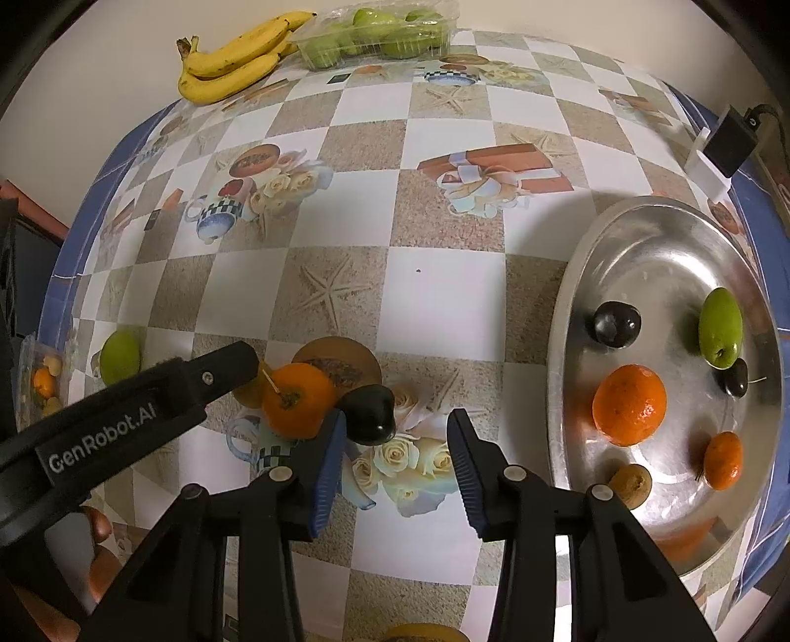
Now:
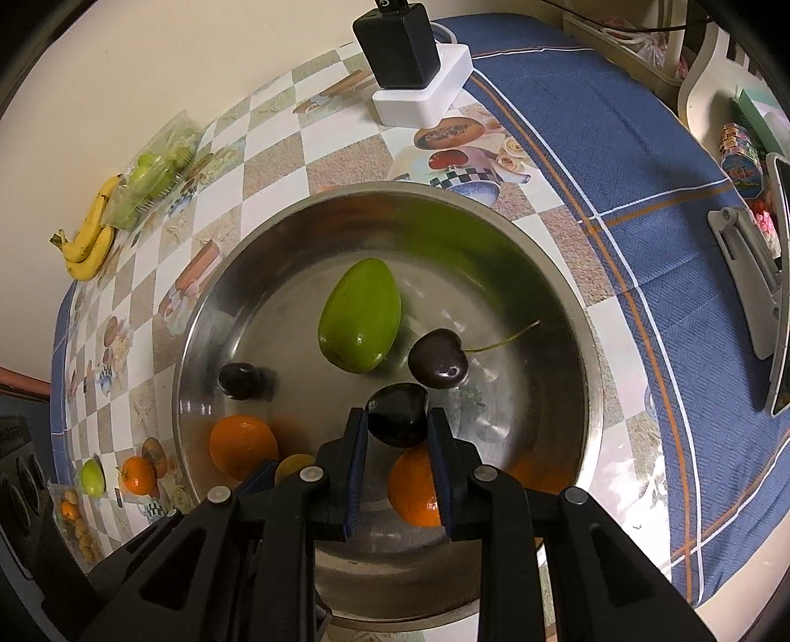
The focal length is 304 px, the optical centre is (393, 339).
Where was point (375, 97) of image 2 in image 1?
[700, 155]
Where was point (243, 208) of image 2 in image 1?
[575, 143]
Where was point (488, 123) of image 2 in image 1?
[738, 226]
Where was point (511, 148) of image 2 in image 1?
[749, 255]
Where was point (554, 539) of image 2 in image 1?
on the gripper
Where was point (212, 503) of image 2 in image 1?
on the gripper
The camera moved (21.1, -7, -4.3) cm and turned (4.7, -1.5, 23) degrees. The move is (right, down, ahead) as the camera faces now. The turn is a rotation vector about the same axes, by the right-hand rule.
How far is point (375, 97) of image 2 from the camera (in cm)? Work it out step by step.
Match in image 1: (700, 155)
Lens distortion: too large to triangulate
Depth ≈ 17.6 cm
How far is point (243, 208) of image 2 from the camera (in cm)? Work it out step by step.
Match in image 1: (575, 143)
Lens distortion: too large to triangulate
Depth ≈ 22.4 cm
